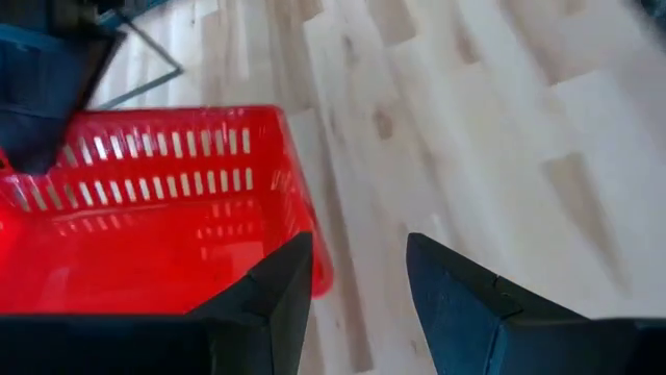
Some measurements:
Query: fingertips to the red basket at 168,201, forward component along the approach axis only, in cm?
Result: 19.9 cm
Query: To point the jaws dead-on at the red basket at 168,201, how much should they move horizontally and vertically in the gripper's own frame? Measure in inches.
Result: 6.7 in to the left, then 2.5 in down
